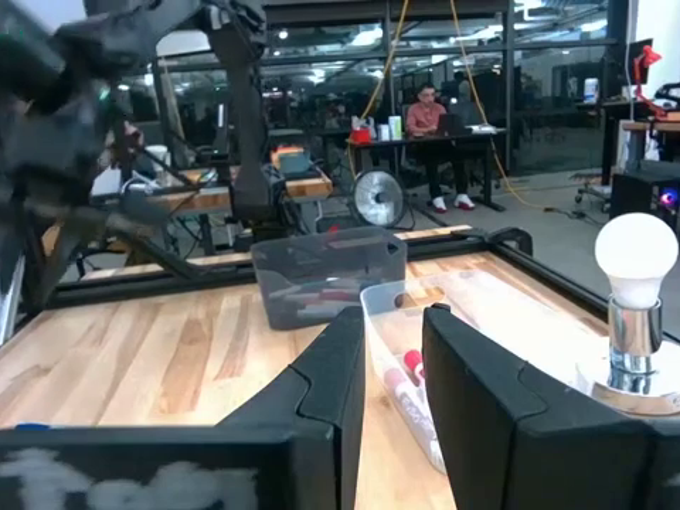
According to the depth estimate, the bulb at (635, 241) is 358 mm from the camera.
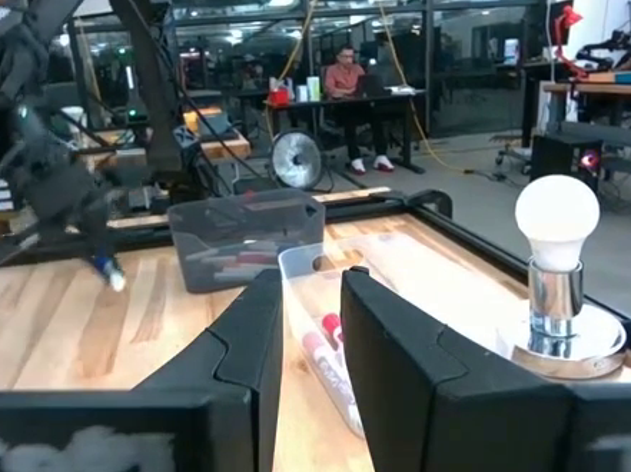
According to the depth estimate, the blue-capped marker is 488 mm from the camera.
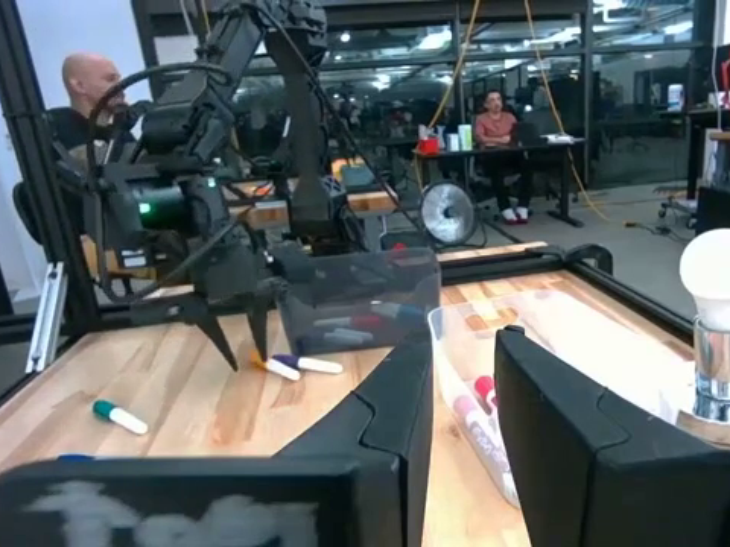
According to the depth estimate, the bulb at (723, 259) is 358 mm from the camera.
